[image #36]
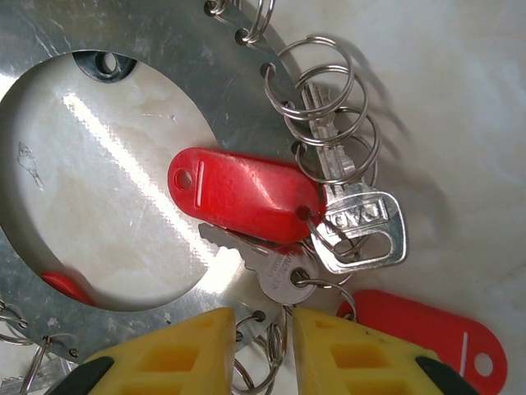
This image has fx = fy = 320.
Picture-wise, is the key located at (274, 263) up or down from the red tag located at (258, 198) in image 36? Down
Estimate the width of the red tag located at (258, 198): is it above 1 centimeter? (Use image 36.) Yep
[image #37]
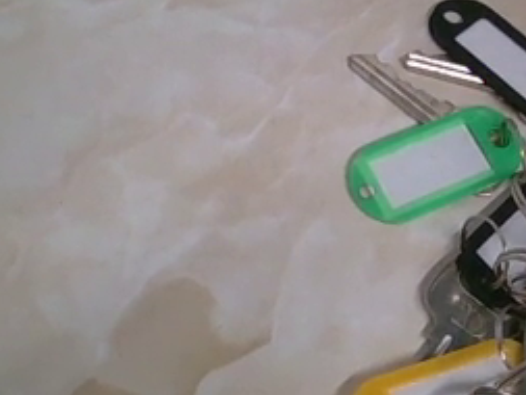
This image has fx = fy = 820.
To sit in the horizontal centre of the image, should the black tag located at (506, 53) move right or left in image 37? Left
